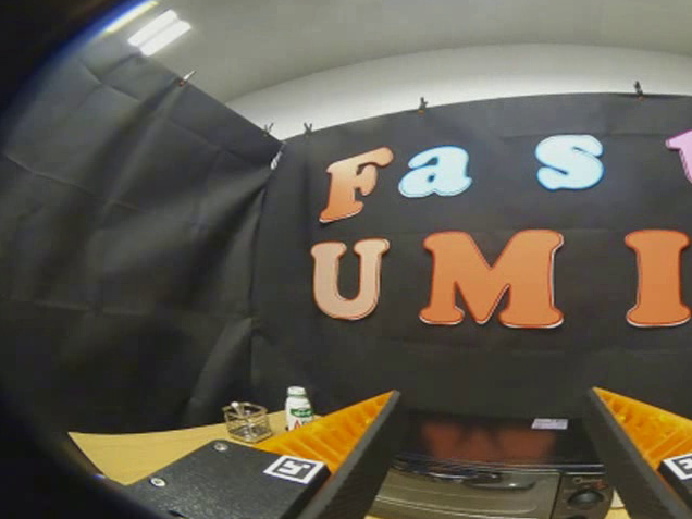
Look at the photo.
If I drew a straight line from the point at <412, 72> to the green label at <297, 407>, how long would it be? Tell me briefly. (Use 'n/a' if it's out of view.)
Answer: The distance is about 245.9 cm.
